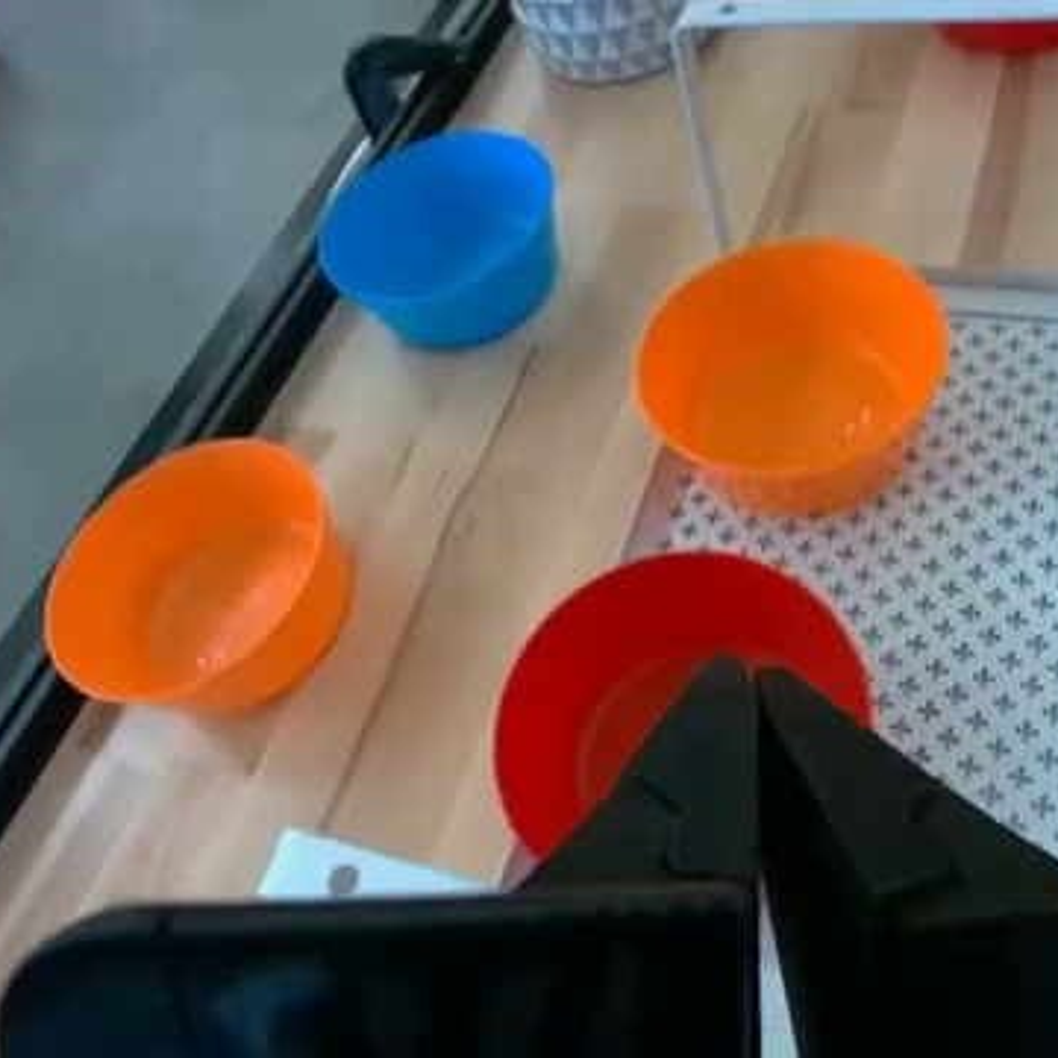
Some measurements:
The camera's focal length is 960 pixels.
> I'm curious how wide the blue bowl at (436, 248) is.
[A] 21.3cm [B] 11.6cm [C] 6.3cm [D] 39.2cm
[B]
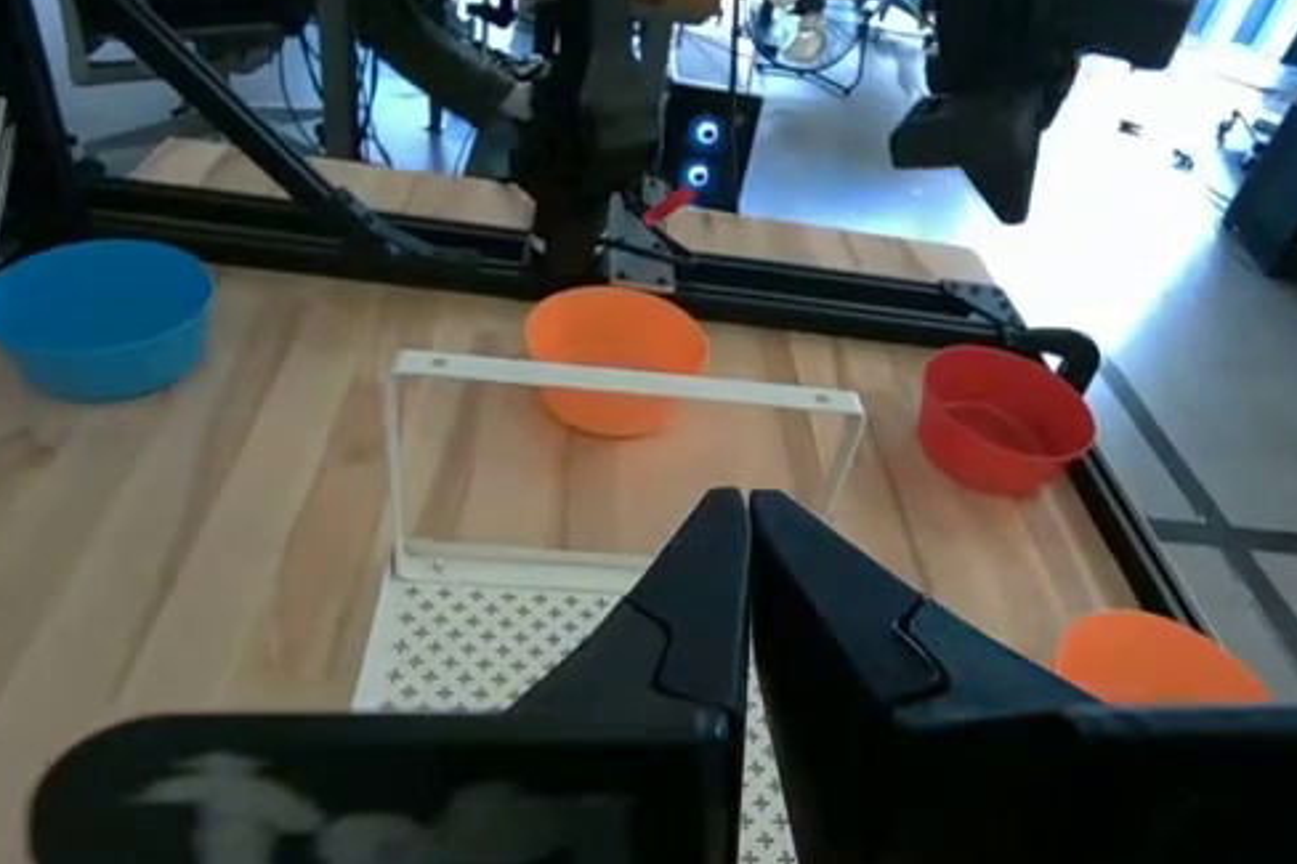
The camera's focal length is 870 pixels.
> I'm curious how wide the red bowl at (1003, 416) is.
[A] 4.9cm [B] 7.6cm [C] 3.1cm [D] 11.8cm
[D]
